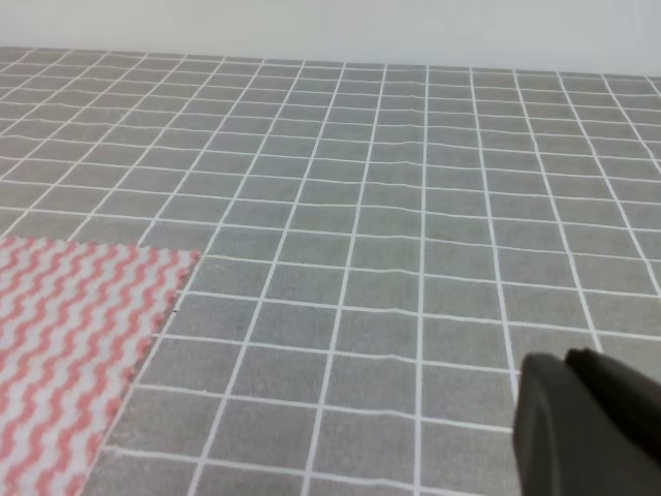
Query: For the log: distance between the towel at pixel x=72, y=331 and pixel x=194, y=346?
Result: 69 mm
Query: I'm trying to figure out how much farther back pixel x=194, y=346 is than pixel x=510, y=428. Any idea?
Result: 48 mm
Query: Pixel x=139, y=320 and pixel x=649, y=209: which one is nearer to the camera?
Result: Pixel x=139, y=320
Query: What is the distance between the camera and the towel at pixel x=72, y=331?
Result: 346 mm
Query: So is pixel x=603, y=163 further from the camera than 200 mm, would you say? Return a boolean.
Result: True
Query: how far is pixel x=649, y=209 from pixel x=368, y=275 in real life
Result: 220 mm
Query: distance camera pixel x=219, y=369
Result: 323 mm
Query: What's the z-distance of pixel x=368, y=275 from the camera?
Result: 389 mm
